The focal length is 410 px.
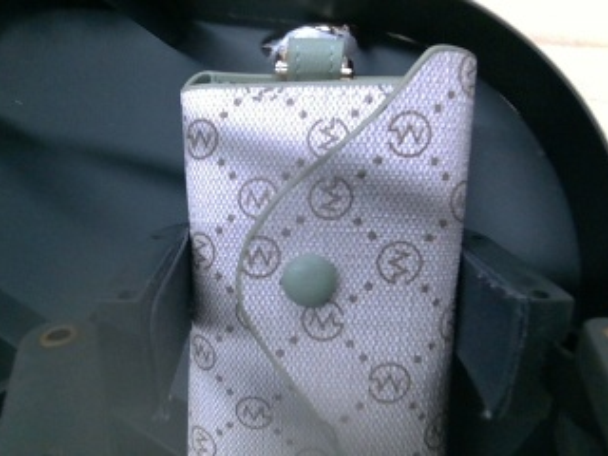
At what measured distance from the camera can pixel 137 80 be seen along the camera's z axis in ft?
0.51

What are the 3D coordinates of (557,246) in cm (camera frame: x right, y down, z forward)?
(6.3, 0.4, 10.6)

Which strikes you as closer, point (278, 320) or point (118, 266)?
point (278, 320)

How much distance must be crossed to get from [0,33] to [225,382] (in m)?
0.20

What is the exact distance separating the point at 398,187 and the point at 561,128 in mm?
46

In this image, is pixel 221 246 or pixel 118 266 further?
pixel 118 266

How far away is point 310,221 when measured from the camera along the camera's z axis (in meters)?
0.08

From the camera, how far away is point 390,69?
0.400 feet

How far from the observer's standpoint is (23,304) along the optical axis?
6.54 inches

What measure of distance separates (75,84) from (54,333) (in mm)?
139

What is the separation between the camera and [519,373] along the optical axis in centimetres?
7.1

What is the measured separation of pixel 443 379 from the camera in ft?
0.28

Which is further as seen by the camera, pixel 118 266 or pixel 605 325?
pixel 118 266

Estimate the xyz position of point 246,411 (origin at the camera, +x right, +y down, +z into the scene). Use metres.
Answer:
(-0.012, 0.038, 0.086)

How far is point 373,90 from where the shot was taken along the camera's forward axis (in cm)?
7.7

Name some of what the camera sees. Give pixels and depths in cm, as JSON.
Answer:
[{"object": "grey patterned key pouch", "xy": [327, 257], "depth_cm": 8.1}]

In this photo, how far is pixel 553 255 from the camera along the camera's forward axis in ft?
0.35

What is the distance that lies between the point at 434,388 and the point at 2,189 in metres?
0.19
